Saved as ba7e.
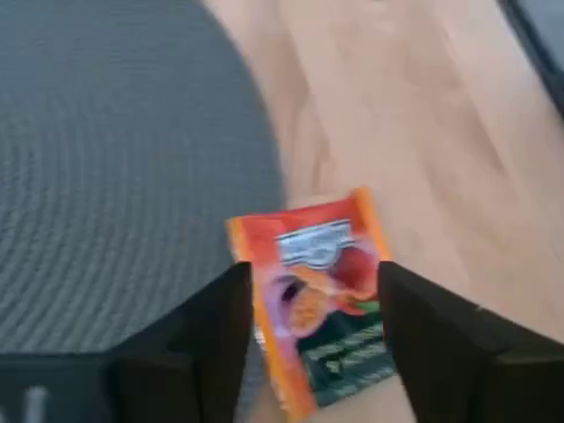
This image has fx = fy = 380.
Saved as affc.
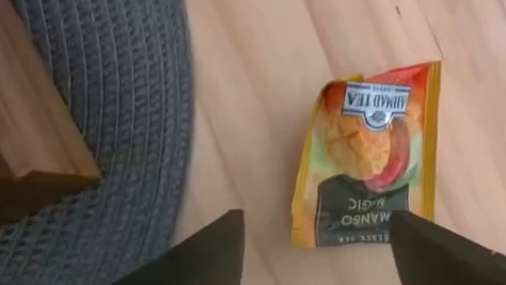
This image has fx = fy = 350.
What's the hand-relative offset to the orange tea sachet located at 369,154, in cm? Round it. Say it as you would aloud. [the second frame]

Right by two centimetres, then up by one centimetre, then forward by three centimetres.

